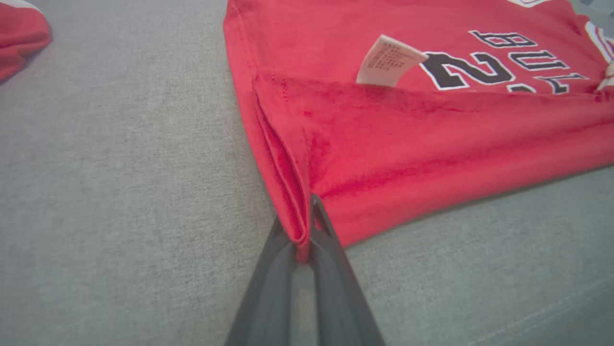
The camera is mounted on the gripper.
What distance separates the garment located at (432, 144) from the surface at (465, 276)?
approx. 68 millimeters
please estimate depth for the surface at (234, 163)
approx. 126 millimeters
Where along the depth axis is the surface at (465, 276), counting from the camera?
approx. 112 millimeters
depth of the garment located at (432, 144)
approx. 132 millimeters
